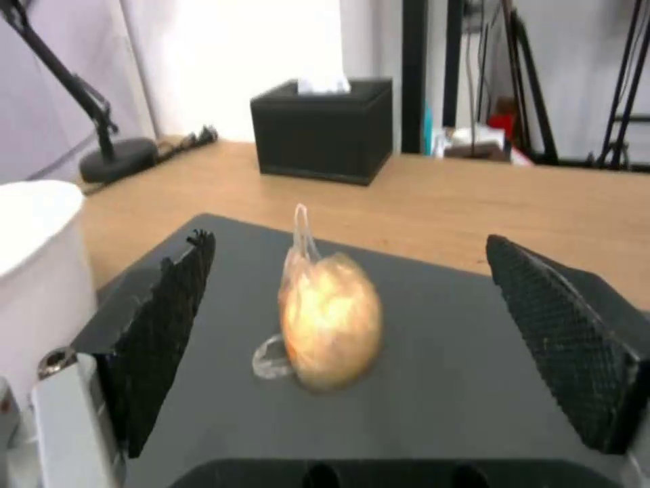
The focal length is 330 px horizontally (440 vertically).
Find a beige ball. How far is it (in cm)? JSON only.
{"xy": [330, 307], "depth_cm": 23.3}
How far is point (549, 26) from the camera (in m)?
2.112
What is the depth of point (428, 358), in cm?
25.3
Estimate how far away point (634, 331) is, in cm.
7.5
